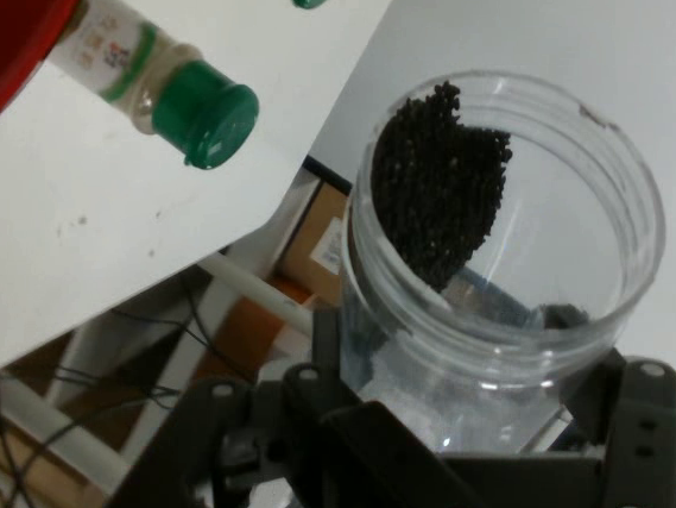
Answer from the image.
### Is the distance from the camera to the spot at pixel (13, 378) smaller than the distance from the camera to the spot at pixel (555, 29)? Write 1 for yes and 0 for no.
1

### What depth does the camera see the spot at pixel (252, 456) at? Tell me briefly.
13.7 centimetres.

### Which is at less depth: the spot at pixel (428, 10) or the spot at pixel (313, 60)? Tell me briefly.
I'd say the spot at pixel (313, 60).

